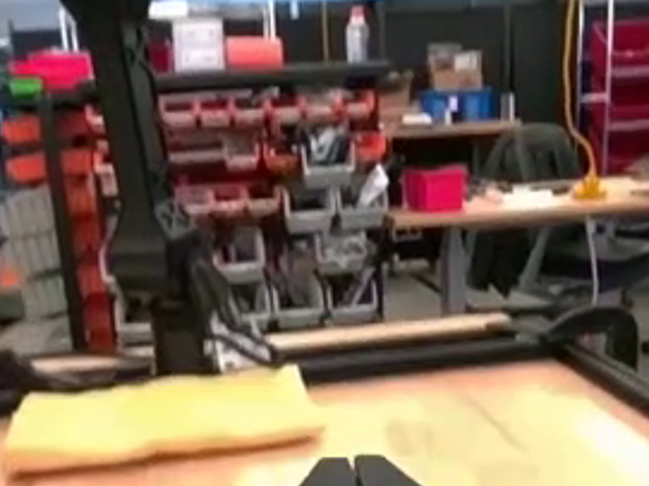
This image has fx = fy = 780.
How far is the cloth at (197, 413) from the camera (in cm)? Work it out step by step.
Physical size: about 24.1 cm
Endpoints: (7, 437), (309, 400)
Size in pixels = sqrt((309 - 7)^2 + (437 - 400)^2) = 304 px
Distance from the camera = focal length * physical size / size in pixels = 780 * 24.1 / 304 = 61.8 cm
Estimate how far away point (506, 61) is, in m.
4.282
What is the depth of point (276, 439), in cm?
60.7
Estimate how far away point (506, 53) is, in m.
4.278
